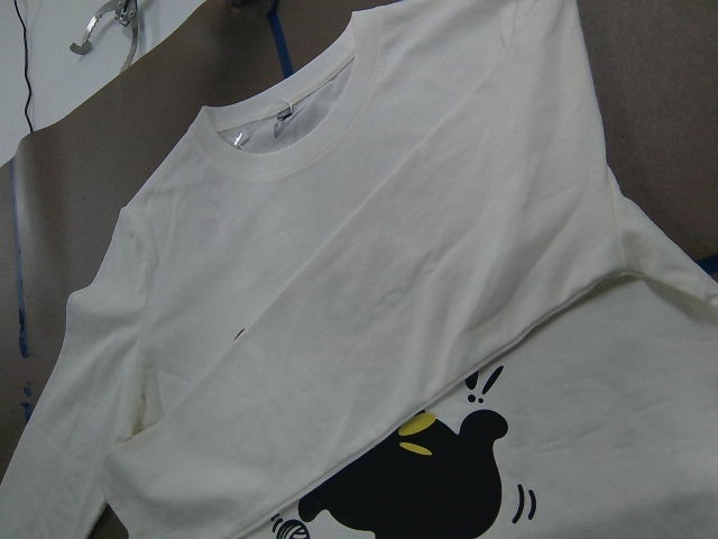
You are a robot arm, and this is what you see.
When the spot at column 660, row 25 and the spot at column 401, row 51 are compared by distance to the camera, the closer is the spot at column 660, row 25.
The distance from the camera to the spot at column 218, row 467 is 413 mm.
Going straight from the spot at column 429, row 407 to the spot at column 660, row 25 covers 281 mm.
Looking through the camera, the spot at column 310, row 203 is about 419 mm away.
